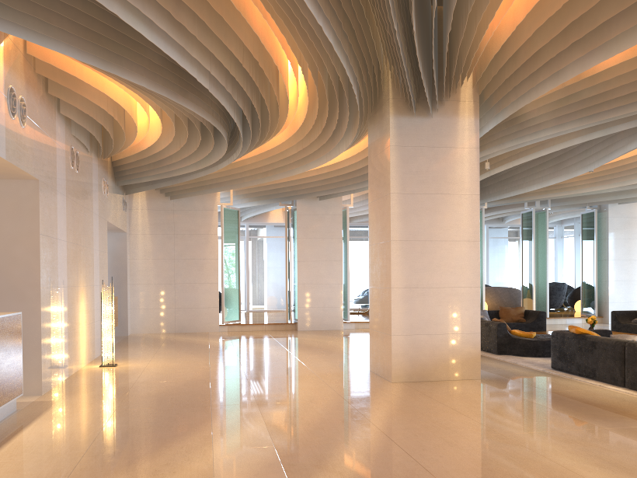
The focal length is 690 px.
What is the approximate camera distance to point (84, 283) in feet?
37.3

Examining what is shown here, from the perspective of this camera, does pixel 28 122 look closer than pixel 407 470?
No

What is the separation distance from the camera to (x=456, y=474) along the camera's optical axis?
4.68m

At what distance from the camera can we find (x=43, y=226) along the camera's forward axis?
8.64 m

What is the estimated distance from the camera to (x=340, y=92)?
11.0 meters

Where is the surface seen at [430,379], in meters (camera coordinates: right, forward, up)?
(1.50, 9.06, -1.88)

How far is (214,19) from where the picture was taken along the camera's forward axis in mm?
6827

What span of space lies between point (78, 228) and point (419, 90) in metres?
5.65

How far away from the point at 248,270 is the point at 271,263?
3.05 feet

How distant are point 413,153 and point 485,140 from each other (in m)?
3.10

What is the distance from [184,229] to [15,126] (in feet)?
36.0

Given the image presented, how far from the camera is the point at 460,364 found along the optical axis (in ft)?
30.0

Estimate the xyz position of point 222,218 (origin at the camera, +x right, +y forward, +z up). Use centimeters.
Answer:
(-256, 1860, 53)

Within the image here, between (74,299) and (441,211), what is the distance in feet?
18.5

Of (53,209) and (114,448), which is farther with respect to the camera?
(53,209)

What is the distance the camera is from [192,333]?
58.5 feet

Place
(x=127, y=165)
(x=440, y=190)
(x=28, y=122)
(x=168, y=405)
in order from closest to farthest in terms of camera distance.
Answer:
(x=168, y=405) < (x=28, y=122) < (x=440, y=190) < (x=127, y=165)

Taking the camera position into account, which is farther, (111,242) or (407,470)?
(111,242)

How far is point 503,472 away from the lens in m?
4.72

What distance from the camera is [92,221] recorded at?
1236 cm

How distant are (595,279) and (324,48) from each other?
15480 millimetres

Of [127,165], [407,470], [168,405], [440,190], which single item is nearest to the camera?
[407,470]

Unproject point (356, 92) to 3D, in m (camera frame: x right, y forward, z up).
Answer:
(0.44, 8.10, 1.69)
